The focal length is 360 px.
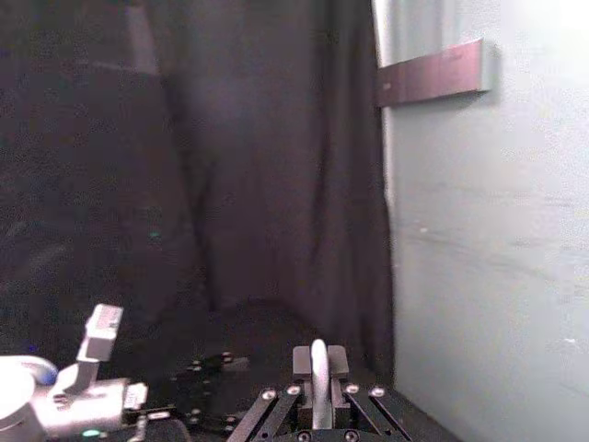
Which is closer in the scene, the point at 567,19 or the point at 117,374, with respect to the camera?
the point at 567,19

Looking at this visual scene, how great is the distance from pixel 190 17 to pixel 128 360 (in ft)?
2.391

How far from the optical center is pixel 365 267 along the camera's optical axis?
0.953 metres

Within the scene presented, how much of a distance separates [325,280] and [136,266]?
1.557ft

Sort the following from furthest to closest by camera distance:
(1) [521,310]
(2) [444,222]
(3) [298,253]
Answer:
(3) [298,253], (2) [444,222], (1) [521,310]

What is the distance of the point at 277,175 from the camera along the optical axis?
0.893 meters

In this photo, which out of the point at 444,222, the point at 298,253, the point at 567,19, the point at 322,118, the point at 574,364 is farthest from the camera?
the point at 298,253

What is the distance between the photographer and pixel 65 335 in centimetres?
78.8

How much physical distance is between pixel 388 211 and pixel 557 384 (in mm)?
483

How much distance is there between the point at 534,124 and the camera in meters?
0.610

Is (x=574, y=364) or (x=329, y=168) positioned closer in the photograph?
(x=574, y=364)

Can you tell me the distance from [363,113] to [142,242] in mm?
596

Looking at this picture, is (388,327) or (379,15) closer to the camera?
(379,15)

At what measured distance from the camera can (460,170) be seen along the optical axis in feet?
2.456

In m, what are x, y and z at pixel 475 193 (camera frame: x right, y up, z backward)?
(0.366, 0.056, -0.729)

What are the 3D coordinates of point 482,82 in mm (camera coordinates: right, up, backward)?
(340, 251, -648)

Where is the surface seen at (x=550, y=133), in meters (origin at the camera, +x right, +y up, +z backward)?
(0.423, 0.146, -0.592)

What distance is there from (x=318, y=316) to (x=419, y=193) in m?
0.426

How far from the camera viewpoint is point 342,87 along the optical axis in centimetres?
86.2

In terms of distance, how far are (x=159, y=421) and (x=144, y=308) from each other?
461mm

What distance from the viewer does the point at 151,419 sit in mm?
426

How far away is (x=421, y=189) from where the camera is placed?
84.6cm

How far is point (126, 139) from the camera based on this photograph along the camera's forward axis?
75.6 centimetres
